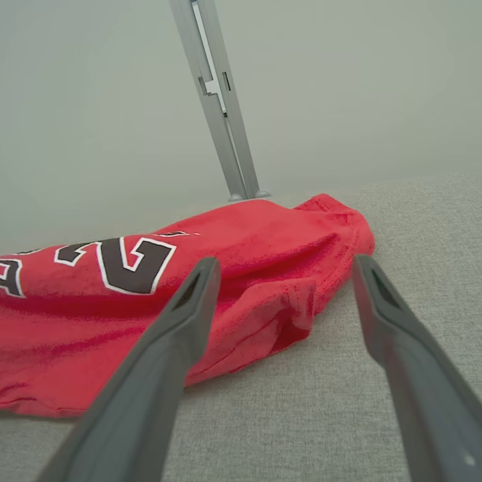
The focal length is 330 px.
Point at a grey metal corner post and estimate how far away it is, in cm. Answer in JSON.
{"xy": [203, 45], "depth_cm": 62.5}
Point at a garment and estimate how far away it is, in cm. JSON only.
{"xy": [4, 332], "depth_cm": 21.8}
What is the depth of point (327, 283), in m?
0.23
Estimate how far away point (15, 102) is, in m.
0.71
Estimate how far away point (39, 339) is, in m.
0.22
